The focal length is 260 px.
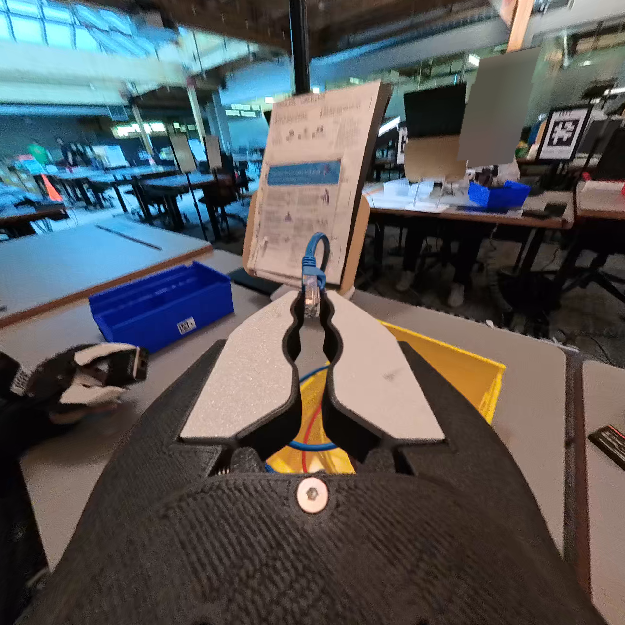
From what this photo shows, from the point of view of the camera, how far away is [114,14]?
4.133 m

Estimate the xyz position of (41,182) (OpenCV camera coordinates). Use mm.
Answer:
(-5063, -2436, 4899)

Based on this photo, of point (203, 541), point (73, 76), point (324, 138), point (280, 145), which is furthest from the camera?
point (73, 76)

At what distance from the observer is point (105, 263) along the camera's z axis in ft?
3.542

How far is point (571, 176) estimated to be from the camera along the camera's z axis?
2.608m

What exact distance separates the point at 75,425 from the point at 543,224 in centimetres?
182.8

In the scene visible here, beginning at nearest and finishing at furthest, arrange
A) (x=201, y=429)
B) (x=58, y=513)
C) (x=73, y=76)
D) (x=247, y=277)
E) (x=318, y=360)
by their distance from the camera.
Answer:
(x=201, y=429)
(x=58, y=513)
(x=318, y=360)
(x=247, y=277)
(x=73, y=76)

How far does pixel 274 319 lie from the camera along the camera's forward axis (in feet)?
0.348

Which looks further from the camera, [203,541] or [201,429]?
[201,429]

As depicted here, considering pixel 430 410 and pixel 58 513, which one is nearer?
pixel 430 410

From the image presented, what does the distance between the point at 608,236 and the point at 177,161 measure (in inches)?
132.94

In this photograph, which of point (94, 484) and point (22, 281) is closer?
point (94, 484)

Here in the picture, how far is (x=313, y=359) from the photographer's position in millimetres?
559

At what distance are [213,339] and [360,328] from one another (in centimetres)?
60.6

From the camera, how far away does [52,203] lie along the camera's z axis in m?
2.586

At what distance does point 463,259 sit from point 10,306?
7.672 feet

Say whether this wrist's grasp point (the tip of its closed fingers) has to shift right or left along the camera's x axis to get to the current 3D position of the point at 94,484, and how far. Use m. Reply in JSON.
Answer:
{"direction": "left", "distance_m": 0.314}

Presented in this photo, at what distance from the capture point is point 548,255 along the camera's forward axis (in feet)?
8.229

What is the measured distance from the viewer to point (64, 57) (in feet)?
14.585

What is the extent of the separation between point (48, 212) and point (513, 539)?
341.4 cm

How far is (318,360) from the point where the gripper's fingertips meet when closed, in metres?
0.428

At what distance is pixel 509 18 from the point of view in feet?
13.200

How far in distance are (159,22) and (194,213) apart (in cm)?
262.1

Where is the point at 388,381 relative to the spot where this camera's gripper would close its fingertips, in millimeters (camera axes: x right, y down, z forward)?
(22, 29, -66)

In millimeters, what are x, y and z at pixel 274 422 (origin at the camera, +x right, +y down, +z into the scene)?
(-10, 29, 68)

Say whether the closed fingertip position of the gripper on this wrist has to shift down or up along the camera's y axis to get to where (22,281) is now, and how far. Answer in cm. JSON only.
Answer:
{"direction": "up", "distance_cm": 10.6}

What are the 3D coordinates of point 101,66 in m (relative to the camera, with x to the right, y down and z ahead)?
(-3.839, -4.466, 4.762)
